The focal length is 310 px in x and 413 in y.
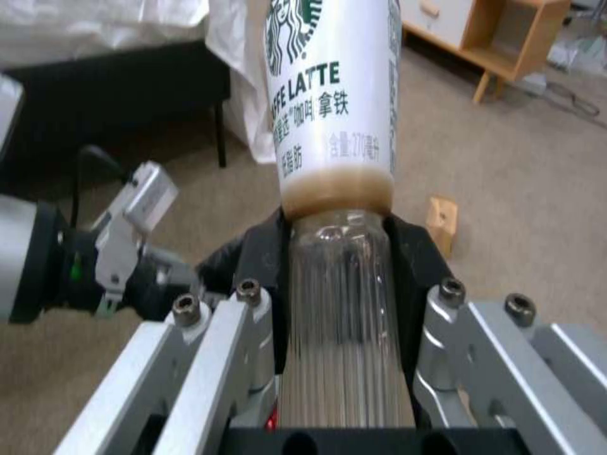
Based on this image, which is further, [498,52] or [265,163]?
[498,52]

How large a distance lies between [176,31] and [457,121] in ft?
4.013

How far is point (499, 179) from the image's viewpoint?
1160mm

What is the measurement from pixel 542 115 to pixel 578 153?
0.900ft

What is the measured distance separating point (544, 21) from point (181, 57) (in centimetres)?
145.5

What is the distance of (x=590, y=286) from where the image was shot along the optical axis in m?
0.879

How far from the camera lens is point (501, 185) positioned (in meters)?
1.139

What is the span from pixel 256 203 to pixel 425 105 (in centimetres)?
98.8

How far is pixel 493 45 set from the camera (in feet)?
5.371

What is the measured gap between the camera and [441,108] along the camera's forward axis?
1484mm

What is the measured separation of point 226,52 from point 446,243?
0.713 metres

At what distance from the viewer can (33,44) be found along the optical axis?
0.626 metres

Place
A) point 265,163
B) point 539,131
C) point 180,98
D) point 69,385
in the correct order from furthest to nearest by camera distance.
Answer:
point 539,131
point 265,163
point 180,98
point 69,385

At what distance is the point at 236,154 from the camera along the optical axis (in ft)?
3.601

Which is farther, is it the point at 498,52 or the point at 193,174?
the point at 498,52

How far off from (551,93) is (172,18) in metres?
1.993

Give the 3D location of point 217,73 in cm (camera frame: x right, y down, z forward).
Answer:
(-24.1, -31.8, 85.5)

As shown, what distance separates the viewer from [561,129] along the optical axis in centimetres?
147.5

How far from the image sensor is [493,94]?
5.426 ft

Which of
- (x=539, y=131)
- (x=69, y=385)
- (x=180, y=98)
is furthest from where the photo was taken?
(x=539, y=131)

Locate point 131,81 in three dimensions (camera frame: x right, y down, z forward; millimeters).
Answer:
(-422, -264, 746)

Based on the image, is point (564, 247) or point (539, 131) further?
point (539, 131)

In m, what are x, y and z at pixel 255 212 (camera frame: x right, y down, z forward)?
(-0.149, -0.031, 0.931)
